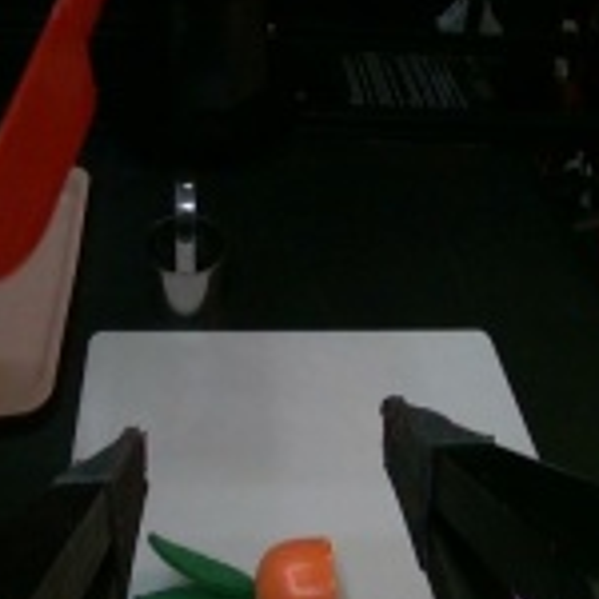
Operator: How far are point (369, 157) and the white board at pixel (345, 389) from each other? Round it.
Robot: Roughly 22 cm in a straight line.
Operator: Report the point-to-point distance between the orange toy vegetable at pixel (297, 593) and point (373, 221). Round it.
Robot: 28 cm or so.
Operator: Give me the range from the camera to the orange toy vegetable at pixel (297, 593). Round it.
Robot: The camera is 27 cm from the orange toy vegetable at pixel (297, 593).
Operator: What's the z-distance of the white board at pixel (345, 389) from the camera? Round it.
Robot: Somewhere near 39 cm.
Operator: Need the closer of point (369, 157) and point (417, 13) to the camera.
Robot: Should be point (369, 157).
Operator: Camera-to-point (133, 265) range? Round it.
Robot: Close to 45 cm.
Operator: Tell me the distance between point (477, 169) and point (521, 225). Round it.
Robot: Roughly 7 cm.
